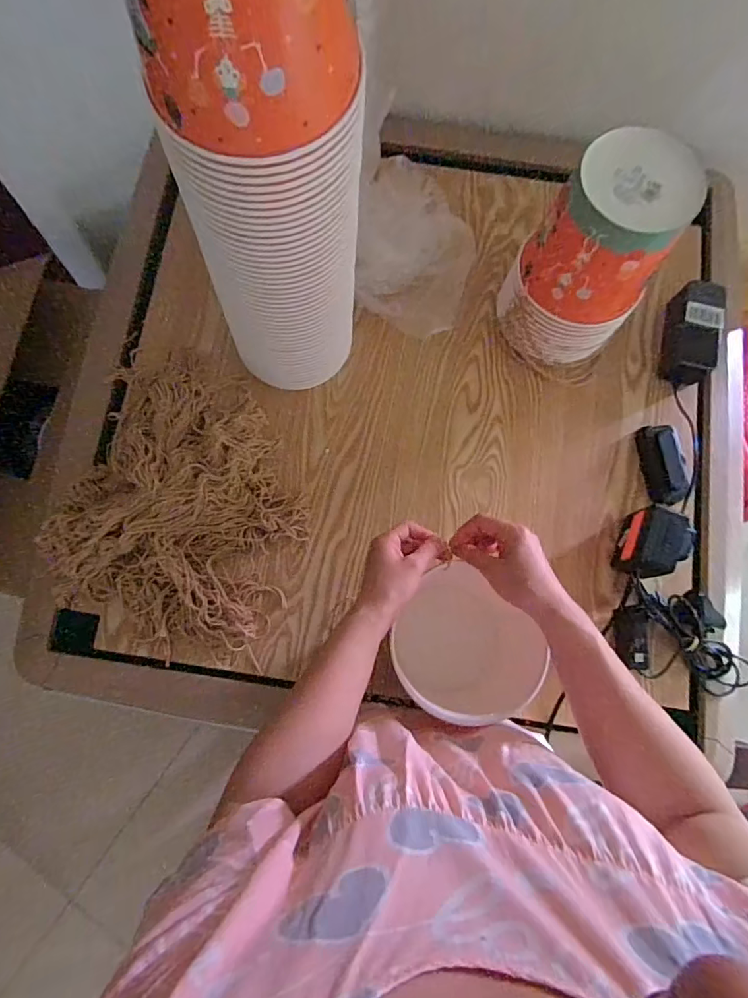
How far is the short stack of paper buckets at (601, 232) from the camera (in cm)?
61.0
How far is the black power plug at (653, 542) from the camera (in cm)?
62.1
